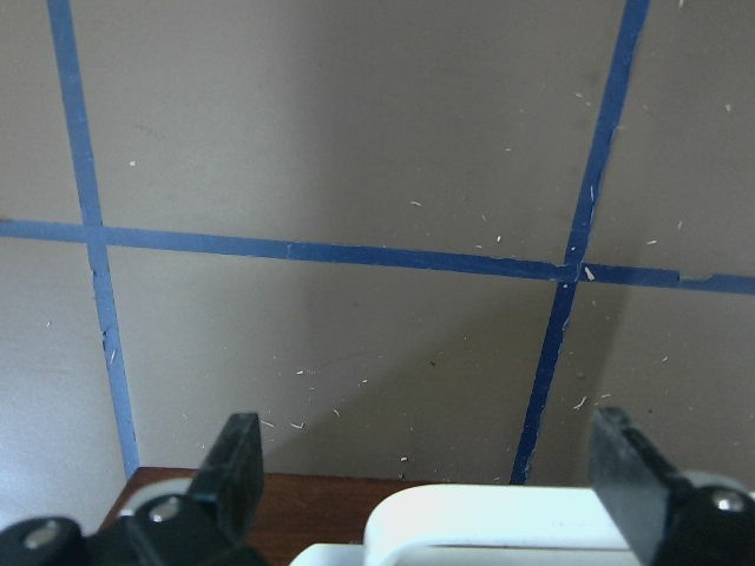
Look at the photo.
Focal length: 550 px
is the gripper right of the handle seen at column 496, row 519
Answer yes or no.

No.

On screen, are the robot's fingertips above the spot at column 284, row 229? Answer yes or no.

No.

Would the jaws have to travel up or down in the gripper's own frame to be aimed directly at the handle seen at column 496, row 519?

Down.

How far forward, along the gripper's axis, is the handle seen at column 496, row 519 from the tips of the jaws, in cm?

3.0 centimetres.

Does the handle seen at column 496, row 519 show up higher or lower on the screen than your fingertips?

Lower.

